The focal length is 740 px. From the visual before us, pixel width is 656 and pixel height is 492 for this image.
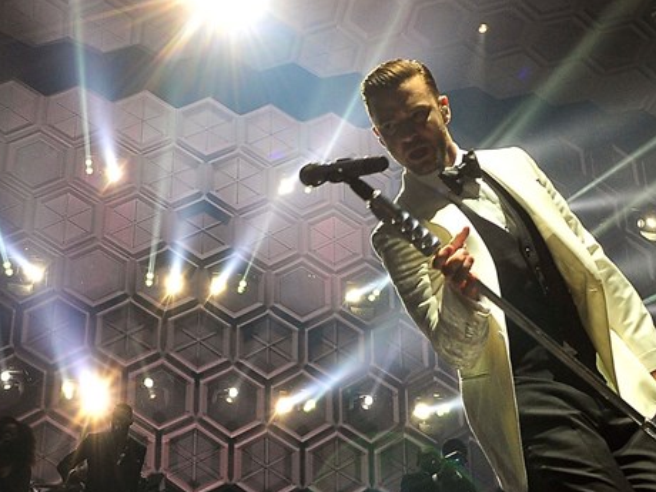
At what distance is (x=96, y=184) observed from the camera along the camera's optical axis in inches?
295

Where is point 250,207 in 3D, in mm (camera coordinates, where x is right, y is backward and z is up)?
(-812, -7830, 375)

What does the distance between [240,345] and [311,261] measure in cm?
120

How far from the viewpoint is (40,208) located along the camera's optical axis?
7215 millimetres

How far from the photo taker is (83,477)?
4.85 meters

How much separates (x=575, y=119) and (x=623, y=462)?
770 centimetres

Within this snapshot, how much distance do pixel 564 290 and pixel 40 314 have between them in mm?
6062

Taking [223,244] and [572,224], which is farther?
[223,244]

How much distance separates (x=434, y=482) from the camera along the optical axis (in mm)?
3657

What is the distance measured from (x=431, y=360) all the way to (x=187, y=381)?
2450 millimetres

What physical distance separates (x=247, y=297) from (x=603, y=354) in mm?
5971

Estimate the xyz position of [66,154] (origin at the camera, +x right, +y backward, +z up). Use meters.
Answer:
(-2.62, -7.56, 0.89)

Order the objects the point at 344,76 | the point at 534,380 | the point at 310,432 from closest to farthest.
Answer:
the point at 534,380, the point at 310,432, the point at 344,76

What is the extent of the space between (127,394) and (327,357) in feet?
6.33

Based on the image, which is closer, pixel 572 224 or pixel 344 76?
pixel 572 224

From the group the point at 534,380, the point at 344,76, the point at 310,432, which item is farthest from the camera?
the point at 344,76

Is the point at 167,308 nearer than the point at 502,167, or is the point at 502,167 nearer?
the point at 502,167

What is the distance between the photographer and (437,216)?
1642 mm

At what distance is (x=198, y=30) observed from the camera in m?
7.50

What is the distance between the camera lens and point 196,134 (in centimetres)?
802

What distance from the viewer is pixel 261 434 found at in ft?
22.1

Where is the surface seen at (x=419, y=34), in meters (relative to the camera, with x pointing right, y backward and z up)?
(0.90, -7.60, 2.03)

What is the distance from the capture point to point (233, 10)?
7.28m
